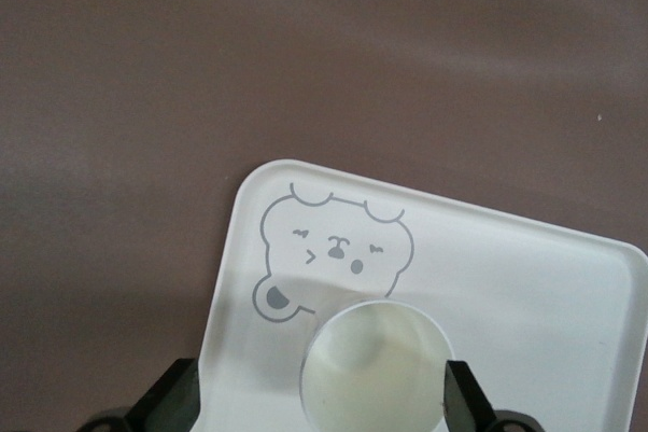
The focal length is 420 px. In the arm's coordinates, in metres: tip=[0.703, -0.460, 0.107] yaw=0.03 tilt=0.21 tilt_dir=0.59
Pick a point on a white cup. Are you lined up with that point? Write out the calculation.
White cup: pixel (374, 361)
Spot straight below the gripper: (302, 325)
Offset right in the image: about 0.046 m
Offset up in the image: about -0.026 m
Image right, in the arm's axes = (cos(yaw), sin(yaw)) = (cos(0.03), sin(0.03)) = (1.000, 0.030)
Image up, in the arm's axes = (-sin(yaw), cos(yaw)) = (-0.030, 1.000)
Move = offset right * image right + offset up * image up = 0.046 * (1.000, 0.030) + (-0.026) * (-0.030, 1.000) = (0.047, -0.025) m
Target = tip + move = (0.703, -0.460) + (0.047, -0.025) = (0.750, -0.485) m
Length of the move = sqrt(0.047^2 + (-0.025)^2) = 0.053 m
Lined up (within 0.02 m)? 0.053 >= 0.02, so no
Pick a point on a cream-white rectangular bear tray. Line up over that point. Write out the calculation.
Cream-white rectangular bear tray: pixel (541, 304)
Spot straight below the gripper: (302, 325)
Offset right in the image: about 0.172 m
Offset up in the image: about 0.005 m
Image right, in the arm's axes = (cos(yaw), sin(yaw)) = (cos(0.03), sin(0.03)) = (1.000, 0.030)
Image up, in the arm's axes = (-sin(yaw), cos(yaw)) = (-0.030, 1.000)
Move = offset right * image right + offset up * image up = 0.172 * (1.000, 0.030) + 0.005 * (-0.030, 1.000) = (0.172, 0.010) m
Target = tip + move = (0.703, -0.460) + (0.172, 0.010) = (0.875, -0.450) m
Length of the move = sqrt(0.172^2 + 0.010^2) = 0.172 m
Already lined up (within 0.02 m)? 0.172 >= 0.02, so no
